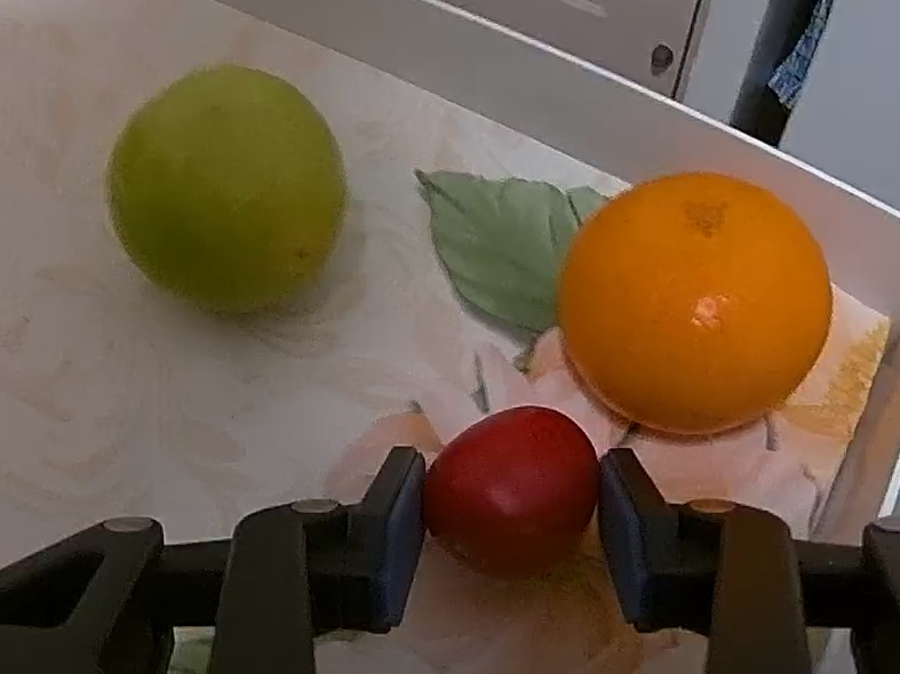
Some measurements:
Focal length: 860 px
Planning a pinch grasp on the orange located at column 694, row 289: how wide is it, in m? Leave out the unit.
0.057
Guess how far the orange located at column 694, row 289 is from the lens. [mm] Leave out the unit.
161
